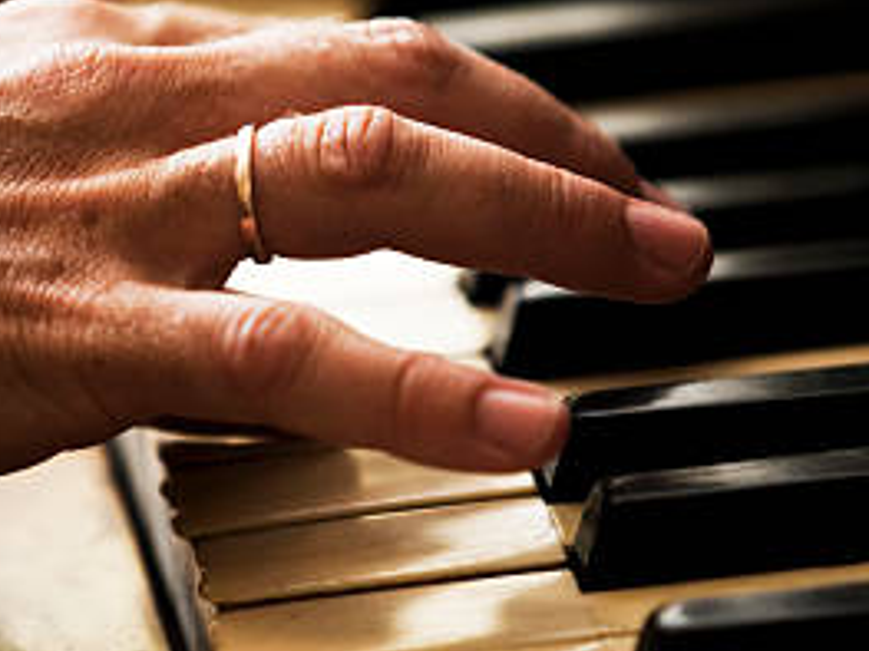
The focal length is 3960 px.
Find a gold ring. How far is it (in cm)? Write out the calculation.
Pixel: (249, 196)
Opposite edges: (242, 127), (259, 262)
Size in the image = sqrt((259 - 242)^2 + (262 - 127)^2) = 136 px
Physical size ≈ 1.8 cm
Depth = focal length * physical size / size in the image = 3960 * 1.8 / 136 = 52.4 cm
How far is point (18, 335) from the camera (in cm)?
51.4
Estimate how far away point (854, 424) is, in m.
0.52
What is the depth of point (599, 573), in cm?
50.6
